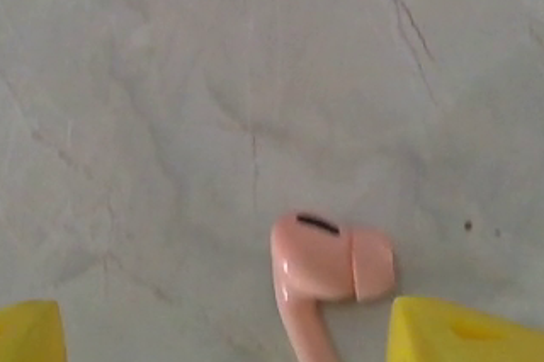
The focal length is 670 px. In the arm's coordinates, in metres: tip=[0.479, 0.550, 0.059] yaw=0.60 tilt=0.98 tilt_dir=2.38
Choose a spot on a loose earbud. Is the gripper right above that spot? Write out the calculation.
Loose earbud: at (320, 293)
Spot straight below the gripper: (279, 357)
Gap right in the picture ≈ 0.011 m
Gap up in the picture ≈ 0.008 m
Picture right, in the arm's axes = (cos(yaw), sin(yaw)) = (cos(0.60), sin(0.60)) = (0.825, 0.565)
Picture up, in the arm's axes = (-sin(yaw), cos(yaw)) = (-0.565, 0.825)
Move = gap right · picture right + gap up · picture up = 0.011 · (0.825, 0.565) + 0.008 · (-0.565, 0.825) = (0.005, 0.013) m
Goal = tip + move = (0.479, 0.550) + (0.005, 0.013) = (0.484, 0.563) m
Length of the move = √(0.005² + 0.013²) = 0.014 m
Lined up (within 0.02 m)? 0.014 < 0.02, so yes
